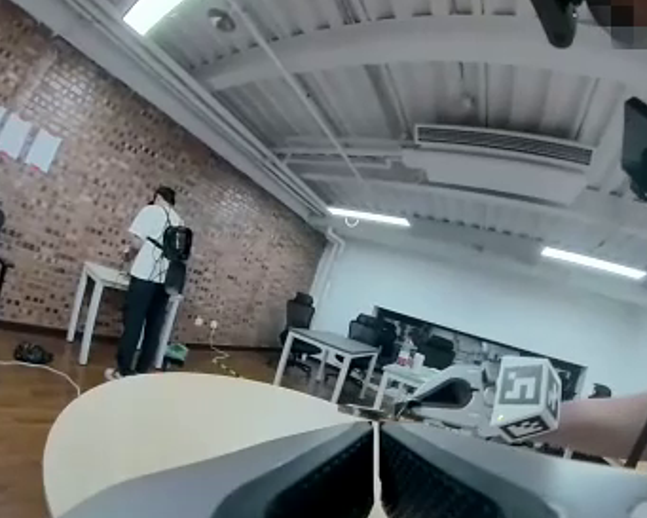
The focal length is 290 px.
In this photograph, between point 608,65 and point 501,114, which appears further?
point 501,114

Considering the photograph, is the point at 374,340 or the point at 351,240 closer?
the point at 374,340

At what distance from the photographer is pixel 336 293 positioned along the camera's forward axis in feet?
13.086

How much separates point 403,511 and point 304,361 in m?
3.123

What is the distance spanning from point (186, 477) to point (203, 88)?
8.778 feet

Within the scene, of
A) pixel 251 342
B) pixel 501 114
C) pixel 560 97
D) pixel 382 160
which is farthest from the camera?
pixel 251 342

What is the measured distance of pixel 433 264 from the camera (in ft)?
11.189

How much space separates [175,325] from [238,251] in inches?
41.72

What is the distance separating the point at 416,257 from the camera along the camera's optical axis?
3536mm

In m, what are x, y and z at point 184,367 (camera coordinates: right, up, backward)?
(-1.356, -0.993, -2.601)

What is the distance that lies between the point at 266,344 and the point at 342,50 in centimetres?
366.5

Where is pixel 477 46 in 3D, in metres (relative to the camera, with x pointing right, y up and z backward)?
(0.642, 1.004, -1.047)

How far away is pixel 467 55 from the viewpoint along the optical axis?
43.84 inches

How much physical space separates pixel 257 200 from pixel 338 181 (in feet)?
3.235

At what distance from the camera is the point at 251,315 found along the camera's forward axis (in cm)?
374.9

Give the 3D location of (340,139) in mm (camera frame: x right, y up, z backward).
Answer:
(127, 1077, -2529)

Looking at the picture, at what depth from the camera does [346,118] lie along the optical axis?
227.2 cm

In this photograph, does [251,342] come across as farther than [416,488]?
Yes

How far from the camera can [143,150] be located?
2.286 metres

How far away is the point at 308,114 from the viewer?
2.384 m

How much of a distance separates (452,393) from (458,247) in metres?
3.220

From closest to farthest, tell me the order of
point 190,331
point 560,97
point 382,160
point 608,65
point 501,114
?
point 608,65, point 560,97, point 501,114, point 382,160, point 190,331

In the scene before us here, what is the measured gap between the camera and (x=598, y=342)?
7.414ft
